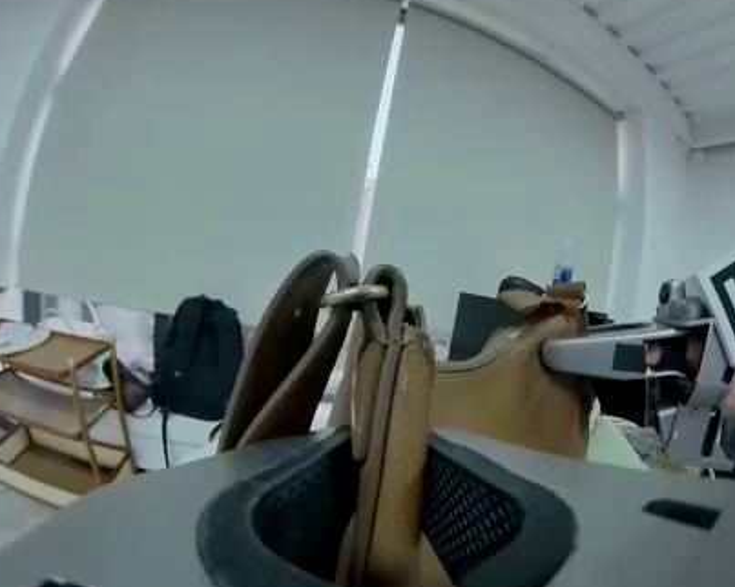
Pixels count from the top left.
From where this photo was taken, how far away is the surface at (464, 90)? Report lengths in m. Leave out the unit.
1.224
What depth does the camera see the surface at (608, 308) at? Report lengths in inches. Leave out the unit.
63.5
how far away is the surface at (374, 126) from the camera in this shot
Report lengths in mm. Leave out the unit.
1173
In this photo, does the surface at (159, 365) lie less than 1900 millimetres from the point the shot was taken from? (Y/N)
Y.
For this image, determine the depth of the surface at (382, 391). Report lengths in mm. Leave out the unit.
91
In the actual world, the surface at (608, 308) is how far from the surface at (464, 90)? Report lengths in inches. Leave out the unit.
70.3
